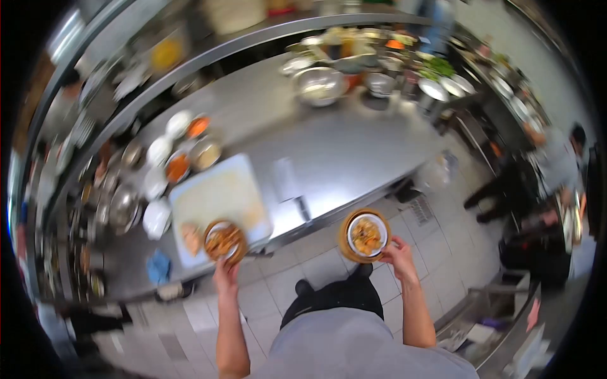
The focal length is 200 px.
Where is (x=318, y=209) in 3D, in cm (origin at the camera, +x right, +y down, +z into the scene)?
(4.3, 6.3, 65.8)

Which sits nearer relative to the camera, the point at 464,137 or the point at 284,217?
the point at 284,217

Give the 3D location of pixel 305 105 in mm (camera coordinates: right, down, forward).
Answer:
(-1, -386, 818)

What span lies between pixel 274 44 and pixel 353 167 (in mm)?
1697

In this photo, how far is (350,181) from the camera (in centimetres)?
73.6

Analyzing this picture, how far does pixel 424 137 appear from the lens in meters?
0.77

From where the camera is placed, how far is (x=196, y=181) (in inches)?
26.93

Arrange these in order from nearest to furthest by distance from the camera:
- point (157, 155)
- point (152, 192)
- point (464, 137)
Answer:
point (152, 192), point (157, 155), point (464, 137)

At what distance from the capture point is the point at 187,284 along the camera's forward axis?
1022 mm

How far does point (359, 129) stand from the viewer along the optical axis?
2.618 ft

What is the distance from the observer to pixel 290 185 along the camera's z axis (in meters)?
0.70

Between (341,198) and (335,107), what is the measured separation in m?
0.43

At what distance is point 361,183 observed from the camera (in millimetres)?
736

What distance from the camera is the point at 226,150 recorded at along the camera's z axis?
0.72 m

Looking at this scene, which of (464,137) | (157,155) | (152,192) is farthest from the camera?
(464,137)

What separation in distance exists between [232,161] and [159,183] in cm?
35.1

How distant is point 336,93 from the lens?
2.566 ft

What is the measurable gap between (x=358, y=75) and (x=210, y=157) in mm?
738

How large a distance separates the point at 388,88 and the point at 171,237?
1.17 meters

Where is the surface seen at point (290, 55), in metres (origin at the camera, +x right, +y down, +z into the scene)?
(-0.090, -0.780, 0.921)

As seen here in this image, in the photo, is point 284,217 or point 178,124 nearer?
point 284,217

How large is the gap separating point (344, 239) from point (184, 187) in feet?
2.06
